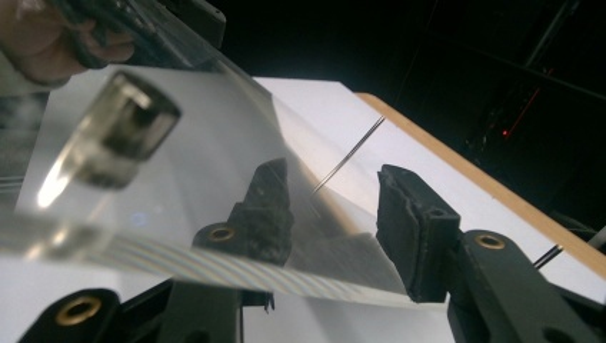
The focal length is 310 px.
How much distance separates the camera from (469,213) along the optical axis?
1.210 feet

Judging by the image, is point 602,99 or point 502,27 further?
point 502,27

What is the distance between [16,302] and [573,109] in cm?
197.2

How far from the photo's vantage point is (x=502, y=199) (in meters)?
0.46

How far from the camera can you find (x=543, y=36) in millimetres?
1429

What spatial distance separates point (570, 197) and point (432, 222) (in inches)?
78.59

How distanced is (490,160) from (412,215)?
208.6 cm

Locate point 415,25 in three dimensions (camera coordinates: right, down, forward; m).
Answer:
(0.494, -0.642, 1.355)

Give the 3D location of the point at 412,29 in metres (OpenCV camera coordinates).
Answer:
(0.483, -0.624, 1.359)

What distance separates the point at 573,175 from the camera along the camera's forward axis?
4.642ft

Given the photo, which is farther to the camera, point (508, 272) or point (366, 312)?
point (366, 312)

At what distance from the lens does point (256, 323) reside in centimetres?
20.0

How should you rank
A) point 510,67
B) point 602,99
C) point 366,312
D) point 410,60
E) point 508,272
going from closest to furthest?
point 508,272 → point 366,312 → point 602,99 → point 510,67 → point 410,60

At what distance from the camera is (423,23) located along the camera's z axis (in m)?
1.37

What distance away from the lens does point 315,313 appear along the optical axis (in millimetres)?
215

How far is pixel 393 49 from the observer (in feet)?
4.52

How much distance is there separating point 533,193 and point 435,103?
0.68m

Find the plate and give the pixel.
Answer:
(213, 177)
